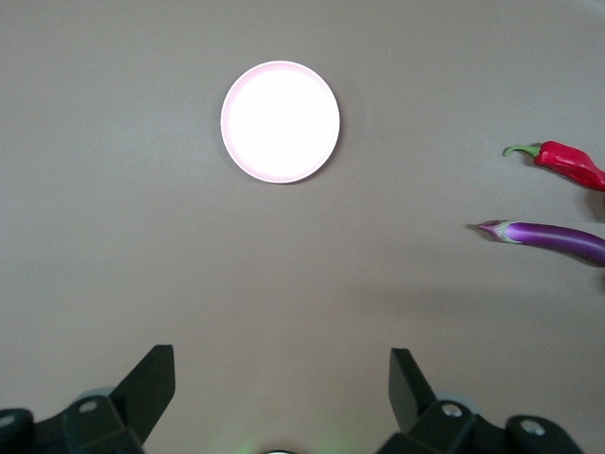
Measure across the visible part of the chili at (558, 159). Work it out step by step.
Real span ≈ 4.2 cm
Opposite edges: (554, 170), (564, 145)
Span in the image = √((564 - 554)² + (170 - 145)²) = 27 px
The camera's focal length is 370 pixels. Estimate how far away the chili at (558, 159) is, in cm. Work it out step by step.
Depth = focal length × real span / span in the image = 370 × 4.2 / 27 = 57.6 cm
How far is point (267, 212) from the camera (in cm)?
65.3
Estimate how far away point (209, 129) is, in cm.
64.1
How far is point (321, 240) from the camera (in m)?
0.65
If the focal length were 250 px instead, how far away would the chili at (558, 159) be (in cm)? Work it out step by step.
Depth = focal length × real span / span in the image = 250 × 4.2 / 27 = 38.9 cm
